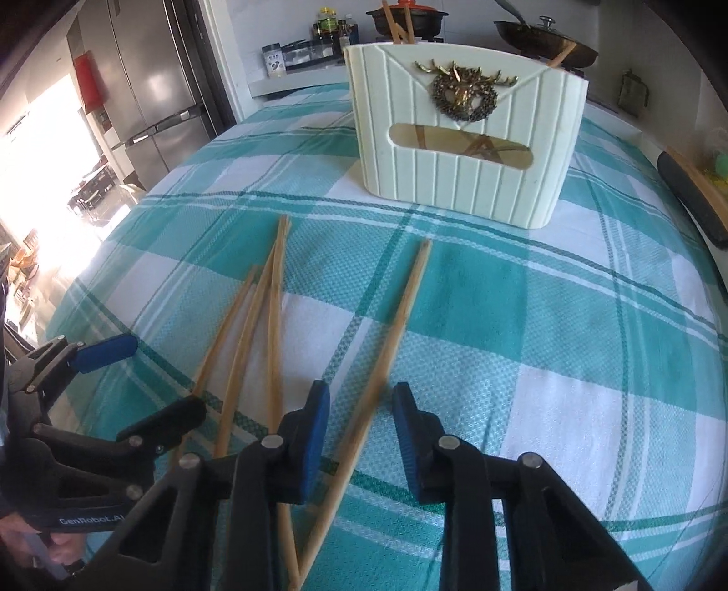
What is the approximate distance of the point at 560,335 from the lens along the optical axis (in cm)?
13.0

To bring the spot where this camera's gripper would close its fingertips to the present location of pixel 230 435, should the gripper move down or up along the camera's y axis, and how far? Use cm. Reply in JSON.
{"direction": "down", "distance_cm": 2.4}

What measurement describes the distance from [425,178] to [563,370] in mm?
154

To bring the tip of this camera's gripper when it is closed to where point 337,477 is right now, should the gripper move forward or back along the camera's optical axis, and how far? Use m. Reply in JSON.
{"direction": "back", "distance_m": 0.022}

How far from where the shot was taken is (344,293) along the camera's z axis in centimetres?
16.2

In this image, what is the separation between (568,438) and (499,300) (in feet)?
0.286

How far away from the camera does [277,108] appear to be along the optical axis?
1.497ft

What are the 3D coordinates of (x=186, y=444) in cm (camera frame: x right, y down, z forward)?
(-9.5, 7.2, 12.0)

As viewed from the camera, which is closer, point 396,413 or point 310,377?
point 396,413

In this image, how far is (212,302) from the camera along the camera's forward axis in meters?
0.173

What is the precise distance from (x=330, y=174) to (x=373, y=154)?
0.076m

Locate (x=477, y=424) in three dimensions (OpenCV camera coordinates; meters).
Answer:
(0.054, 0.051, 0.113)

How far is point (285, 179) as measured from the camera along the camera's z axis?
0.823ft

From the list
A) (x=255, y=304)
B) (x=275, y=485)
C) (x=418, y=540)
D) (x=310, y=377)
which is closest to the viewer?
(x=275, y=485)

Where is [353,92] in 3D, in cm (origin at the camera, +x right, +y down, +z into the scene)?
(-0.4, -15.1, 14.5)

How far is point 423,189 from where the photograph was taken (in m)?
0.188

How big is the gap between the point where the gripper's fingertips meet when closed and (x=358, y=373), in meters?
0.010

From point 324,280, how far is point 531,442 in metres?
0.146

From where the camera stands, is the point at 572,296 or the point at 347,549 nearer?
the point at 347,549

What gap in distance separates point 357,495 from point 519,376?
97 mm

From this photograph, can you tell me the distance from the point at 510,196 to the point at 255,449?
0.203 metres

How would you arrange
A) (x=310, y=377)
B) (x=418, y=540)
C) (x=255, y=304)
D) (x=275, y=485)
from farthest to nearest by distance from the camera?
(x=255, y=304) → (x=310, y=377) → (x=418, y=540) → (x=275, y=485)

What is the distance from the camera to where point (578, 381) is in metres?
0.114

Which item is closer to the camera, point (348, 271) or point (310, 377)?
point (310, 377)

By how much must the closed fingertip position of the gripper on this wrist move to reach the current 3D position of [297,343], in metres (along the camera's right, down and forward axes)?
(-0.034, -0.021, 0.019)

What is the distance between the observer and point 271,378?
0.134 metres

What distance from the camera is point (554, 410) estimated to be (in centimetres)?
10.9
